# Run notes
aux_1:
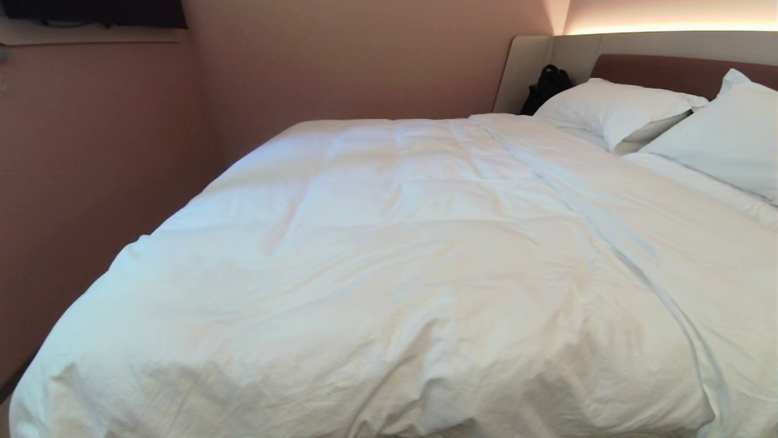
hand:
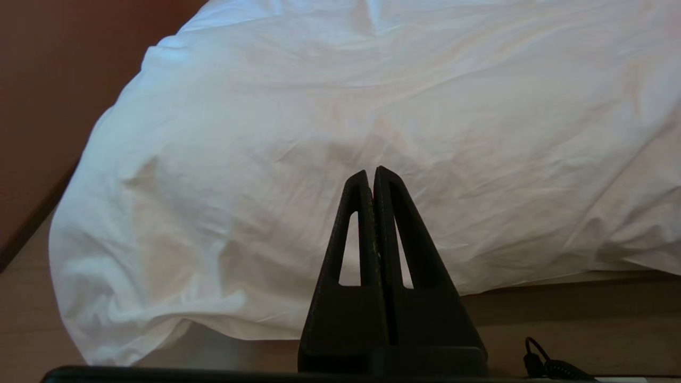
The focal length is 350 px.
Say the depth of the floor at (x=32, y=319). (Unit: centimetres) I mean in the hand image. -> 89.1
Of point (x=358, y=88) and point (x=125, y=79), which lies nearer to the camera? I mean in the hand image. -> point (x=358, y=88)
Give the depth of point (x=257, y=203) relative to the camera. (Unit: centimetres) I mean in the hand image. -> 36.9
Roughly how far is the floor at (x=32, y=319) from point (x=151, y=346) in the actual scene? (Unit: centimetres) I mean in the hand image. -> 79.2
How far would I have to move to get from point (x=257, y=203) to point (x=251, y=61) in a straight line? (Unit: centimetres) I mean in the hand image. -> 22.7
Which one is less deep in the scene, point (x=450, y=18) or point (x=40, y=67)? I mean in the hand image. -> point (x=450, y=18)
